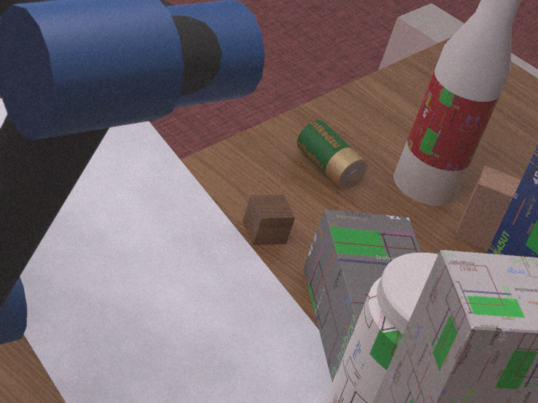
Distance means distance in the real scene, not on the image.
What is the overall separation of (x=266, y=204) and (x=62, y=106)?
553 mm

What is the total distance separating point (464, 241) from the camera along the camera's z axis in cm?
109.7

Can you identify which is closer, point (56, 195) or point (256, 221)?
point (56, 195)

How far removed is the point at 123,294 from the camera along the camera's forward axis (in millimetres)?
939

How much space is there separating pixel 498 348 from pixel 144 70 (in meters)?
0.186

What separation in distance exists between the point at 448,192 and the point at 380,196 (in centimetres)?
6.1

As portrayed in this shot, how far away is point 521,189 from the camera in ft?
3.054

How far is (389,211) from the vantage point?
3.625ft

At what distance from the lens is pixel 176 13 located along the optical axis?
0.639 m

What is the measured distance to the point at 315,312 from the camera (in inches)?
38.30

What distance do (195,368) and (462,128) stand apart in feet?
1.097

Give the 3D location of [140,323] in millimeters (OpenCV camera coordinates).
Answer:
(-93, 89, 920)

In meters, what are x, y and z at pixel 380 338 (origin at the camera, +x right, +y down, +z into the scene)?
(0.069, 0.085, 0.779)

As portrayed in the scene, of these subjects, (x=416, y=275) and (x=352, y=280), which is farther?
(x=352, y=280)

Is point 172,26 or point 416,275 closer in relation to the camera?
point 172,26

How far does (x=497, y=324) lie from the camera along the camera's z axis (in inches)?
20.52

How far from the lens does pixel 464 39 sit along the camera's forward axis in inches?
41.17
